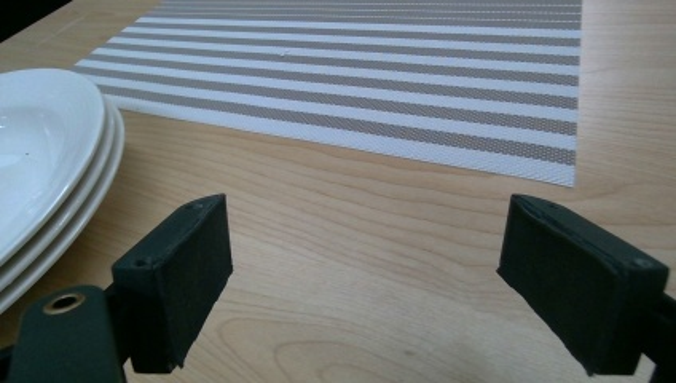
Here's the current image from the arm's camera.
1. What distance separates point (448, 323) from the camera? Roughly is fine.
6 inches
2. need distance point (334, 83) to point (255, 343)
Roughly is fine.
7 inches
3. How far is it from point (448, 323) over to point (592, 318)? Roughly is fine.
3 inches
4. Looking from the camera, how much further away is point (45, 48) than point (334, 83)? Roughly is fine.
6 inches
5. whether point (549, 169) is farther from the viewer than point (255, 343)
yes
